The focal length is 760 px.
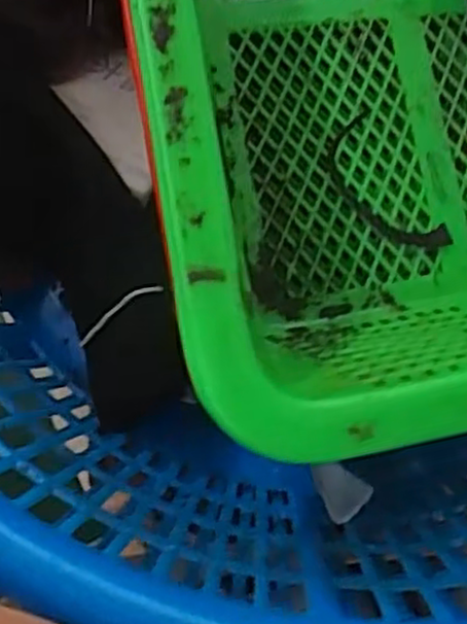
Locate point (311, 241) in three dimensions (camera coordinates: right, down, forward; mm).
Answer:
(37, -34, 358)

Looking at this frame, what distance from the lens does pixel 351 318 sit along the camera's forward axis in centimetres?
35.4

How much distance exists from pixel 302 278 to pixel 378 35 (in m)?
0.133

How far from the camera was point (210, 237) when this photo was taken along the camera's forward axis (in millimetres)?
227

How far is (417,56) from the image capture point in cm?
37.8

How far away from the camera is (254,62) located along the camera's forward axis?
1.194ft

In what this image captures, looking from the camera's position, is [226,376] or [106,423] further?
[106,423]

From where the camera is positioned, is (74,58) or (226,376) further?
(74,58)

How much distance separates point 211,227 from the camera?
0.745 ft

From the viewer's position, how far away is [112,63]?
15.29 inches

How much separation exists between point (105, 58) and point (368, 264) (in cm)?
17.1

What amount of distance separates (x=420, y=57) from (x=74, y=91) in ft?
0.581

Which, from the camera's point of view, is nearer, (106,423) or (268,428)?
(268,428)

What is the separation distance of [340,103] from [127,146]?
0.356ft

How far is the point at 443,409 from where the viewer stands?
23.3cm

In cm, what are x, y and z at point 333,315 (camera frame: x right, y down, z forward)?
(4.7, 0.1, 35.4)

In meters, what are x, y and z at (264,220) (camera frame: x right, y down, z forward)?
(0.015, -0.043, 0.356)

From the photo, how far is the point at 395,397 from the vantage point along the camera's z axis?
23.1 centimetres

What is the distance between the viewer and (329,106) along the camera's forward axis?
0.368m

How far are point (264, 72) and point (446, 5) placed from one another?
107 mm

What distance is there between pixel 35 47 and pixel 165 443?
20.1 centimetres
